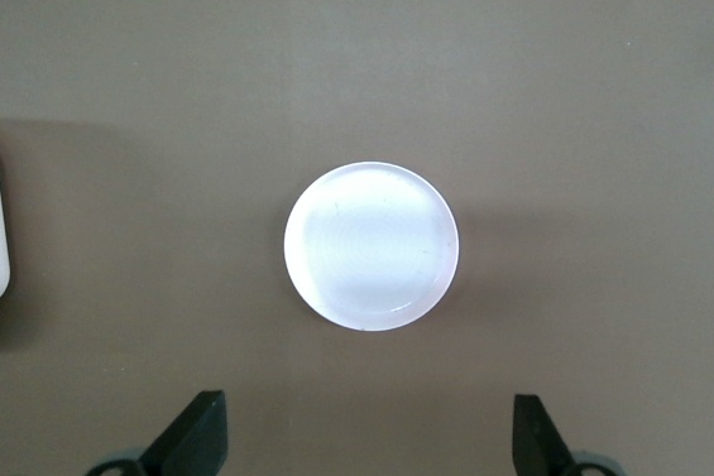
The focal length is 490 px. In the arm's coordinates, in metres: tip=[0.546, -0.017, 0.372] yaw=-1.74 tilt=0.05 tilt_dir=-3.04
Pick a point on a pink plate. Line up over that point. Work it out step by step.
Pink plate: at (370, 245)
Spot straight below the gripper: (389, 226)
Gap right in the picture ≈ -0.021 m
Gap up in the picture ≈ -0.021 m
Picture right, in the arm's axes = (cos(yaw), sin(yaw)) = (cos(-1.74), sin(-1.74)) = (-0.168, -0.986)
Picture up, in the arm's axes = (-sin(yaw), cos(yaw)) = (0.986, -0.168)
Move = gap right * picture right + gap up * picture up = -0.021 * (-0.168, -0.986) + (-0.021) * (0.986, -0.168) = (-0.017, 0.024) m
Goal = tip + move = (0.546, -0.017) + (-0.017, 0.024) = (0.529, 0.007) m
Length of the move = sqrt((-0.017)^2 + 0.024^2) = 0.029 m
Lined up to begin with (within 0.02 m)? 0.029 >= 0.02, so no
